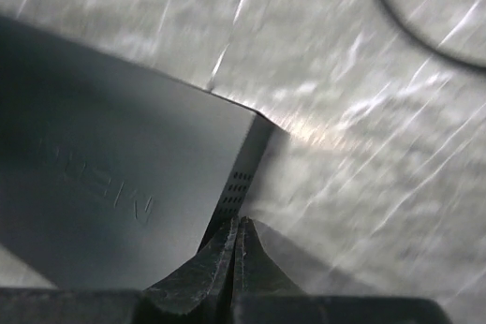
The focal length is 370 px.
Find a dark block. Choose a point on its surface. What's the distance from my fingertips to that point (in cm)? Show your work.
Where the fingertips would meet: at (236, 228), depth ~ 14.9 cm
Dark block: at (99, 166), depth ~ 15.3 cm
Forward = object depth - fingertip depth = 15.3 - 14.9 = 0.4 cm
Right of the fingertips ~ -5.7 cm
Down from the fingertips ~ -2.6 cm
Total distance = sqrt(forward**2 + right**2 + down**2) = sqrt(0.4**2 + (-5.7)**2 + (-2.6)**2) = 6.3 cm
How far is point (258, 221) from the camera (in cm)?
15.1
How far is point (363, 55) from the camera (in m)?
0.139
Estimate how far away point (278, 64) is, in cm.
15.1
